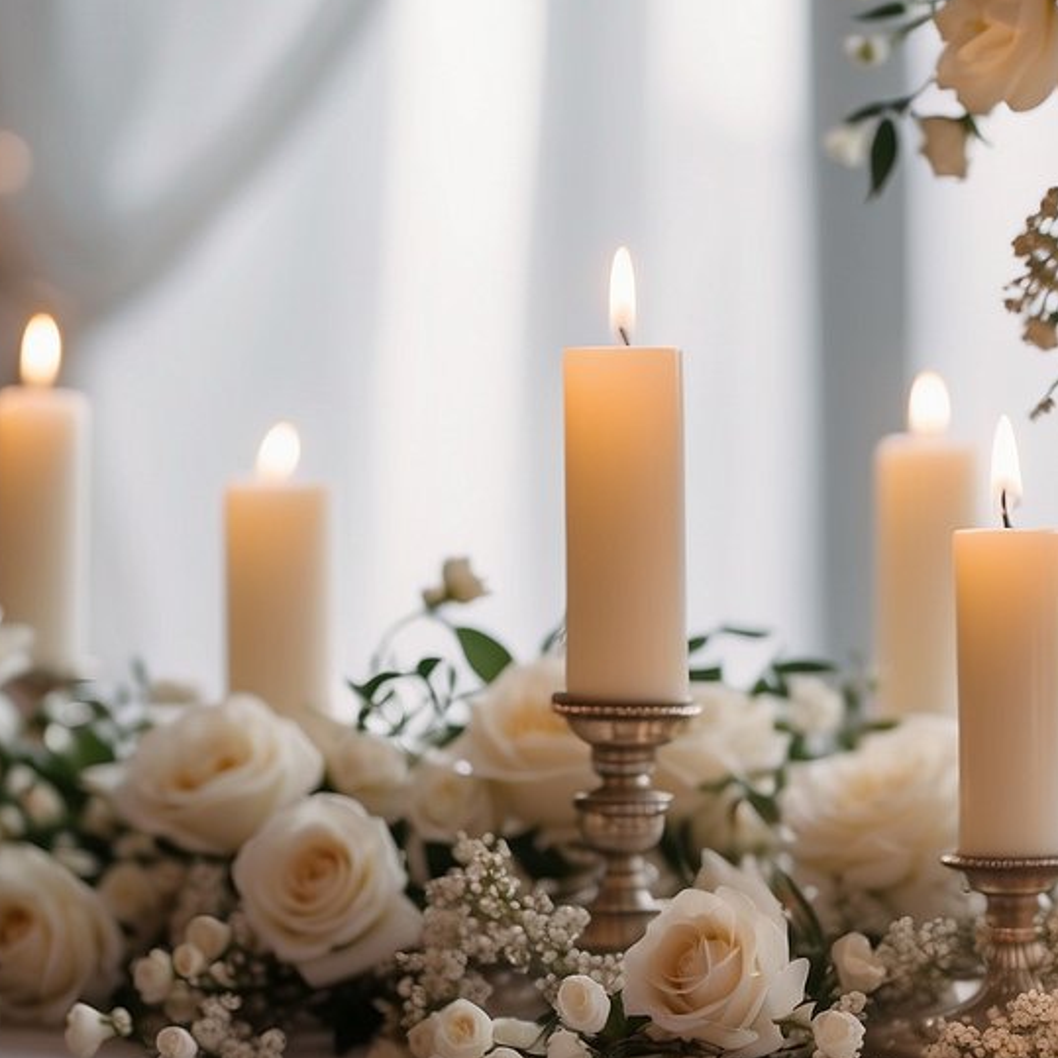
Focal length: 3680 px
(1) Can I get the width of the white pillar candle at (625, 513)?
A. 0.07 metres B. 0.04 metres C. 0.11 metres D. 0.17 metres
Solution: B
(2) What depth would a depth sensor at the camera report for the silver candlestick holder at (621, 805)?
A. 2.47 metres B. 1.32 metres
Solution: B
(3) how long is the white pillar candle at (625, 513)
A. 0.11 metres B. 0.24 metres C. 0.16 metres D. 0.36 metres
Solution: C
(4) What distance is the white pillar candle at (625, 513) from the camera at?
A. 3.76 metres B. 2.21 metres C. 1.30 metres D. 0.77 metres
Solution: C
